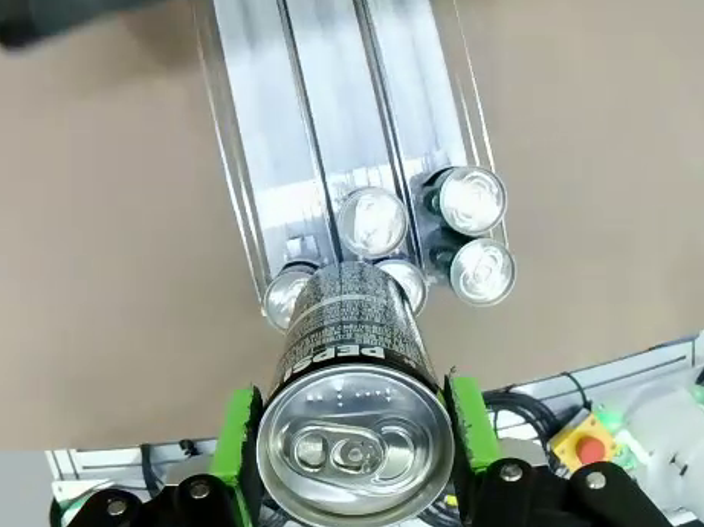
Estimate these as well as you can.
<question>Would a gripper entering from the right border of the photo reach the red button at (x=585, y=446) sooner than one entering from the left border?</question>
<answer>yes</answer>
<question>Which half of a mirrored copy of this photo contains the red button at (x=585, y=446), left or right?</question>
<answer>left</answer>
